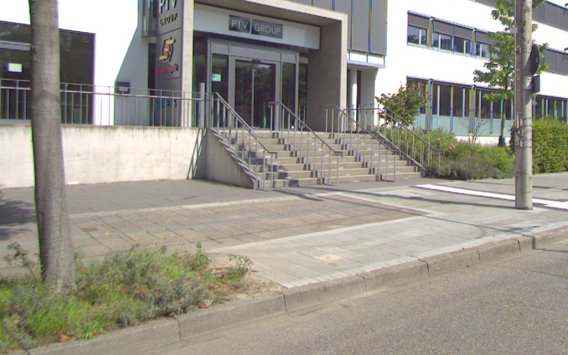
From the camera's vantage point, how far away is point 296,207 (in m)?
9.28

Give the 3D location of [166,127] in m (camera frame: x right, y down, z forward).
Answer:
(-2.93, -1.23, 13.07)

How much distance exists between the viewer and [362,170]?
1422 cm

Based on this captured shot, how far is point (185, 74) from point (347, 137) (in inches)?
206

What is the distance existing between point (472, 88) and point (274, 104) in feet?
47.4

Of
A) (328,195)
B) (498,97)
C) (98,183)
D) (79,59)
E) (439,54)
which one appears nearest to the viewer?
(328,195)

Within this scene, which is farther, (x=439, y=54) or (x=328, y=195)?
(x=439, y=54)

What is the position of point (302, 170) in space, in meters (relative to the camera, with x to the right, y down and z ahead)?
(0.50, -0.17, 13.00)

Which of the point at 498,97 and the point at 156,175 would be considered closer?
the point at 156,175

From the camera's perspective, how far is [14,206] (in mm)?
8860

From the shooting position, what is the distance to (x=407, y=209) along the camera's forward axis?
30.1 ft

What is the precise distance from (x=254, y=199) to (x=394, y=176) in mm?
5960

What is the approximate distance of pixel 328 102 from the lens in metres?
19.0

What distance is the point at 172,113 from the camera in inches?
518

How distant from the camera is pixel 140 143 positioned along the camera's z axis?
501 inches

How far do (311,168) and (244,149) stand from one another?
75.8 inches

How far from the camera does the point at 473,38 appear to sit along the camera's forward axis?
27181 mm

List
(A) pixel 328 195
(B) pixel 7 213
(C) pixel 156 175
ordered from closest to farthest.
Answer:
(B) pixel 7 213 < (A) pixel 328 195 < (C) pixel 156 175

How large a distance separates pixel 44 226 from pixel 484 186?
989 cm

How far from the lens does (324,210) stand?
352 inches

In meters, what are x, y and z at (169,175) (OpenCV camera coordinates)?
(-2.87, -0.06, 13.25)

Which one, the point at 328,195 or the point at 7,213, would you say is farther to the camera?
the point at 328,195

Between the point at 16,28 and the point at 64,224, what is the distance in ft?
40.7
